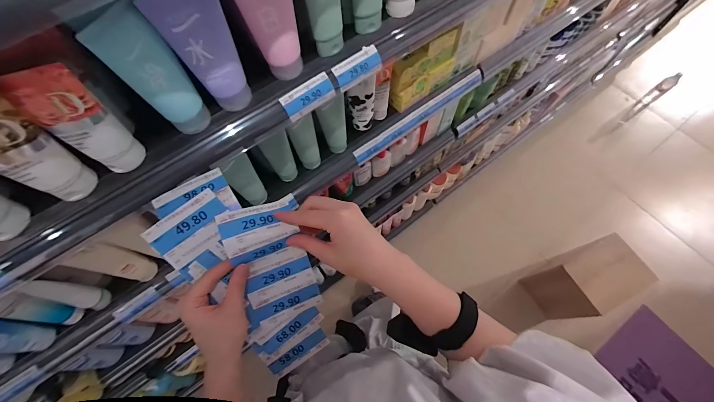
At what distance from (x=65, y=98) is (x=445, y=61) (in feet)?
2.134

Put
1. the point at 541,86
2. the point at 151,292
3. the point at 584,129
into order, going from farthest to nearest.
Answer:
the point at 584,129 > the point at 541,86 > the point at 151,292

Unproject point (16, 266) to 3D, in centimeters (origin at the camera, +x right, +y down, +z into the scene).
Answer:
(-40.9, 7.9, 36.6)

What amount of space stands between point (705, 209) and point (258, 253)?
2.222 meters

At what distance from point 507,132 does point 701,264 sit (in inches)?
44.07

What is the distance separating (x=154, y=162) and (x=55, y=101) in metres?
0.110

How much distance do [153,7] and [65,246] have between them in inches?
12.04

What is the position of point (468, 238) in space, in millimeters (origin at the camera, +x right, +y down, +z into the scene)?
(606, 205, 1651)

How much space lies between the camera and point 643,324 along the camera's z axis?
1289 millimetres

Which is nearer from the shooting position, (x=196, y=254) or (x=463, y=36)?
(x=196, y=254)

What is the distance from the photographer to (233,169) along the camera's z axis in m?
0.538

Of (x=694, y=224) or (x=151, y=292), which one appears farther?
(x=694, y=224)

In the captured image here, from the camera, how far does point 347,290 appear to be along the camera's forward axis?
1451 millimetres

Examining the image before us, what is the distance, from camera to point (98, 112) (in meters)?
0.327

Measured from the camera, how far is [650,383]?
1206mm

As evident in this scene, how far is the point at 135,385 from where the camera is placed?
2.979 ft

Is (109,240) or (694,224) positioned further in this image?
(694,224)

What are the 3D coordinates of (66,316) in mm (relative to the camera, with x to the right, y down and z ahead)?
(-512, 204, 537)

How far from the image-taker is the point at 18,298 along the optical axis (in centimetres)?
46.0

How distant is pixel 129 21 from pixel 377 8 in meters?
0.313

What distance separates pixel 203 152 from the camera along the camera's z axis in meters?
0.417

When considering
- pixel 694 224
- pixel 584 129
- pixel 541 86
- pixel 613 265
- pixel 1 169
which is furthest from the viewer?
pixel 584 129

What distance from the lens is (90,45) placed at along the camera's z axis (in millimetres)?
280
